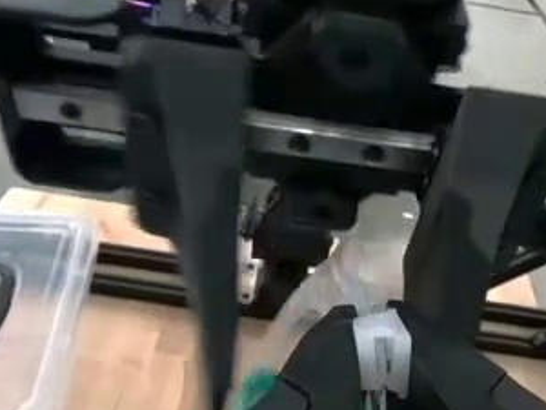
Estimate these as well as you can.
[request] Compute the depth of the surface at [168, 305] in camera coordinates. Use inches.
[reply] 29 in
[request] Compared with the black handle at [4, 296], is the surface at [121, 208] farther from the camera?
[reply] Yes
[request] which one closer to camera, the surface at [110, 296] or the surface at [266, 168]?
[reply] The surface at [266, 168]
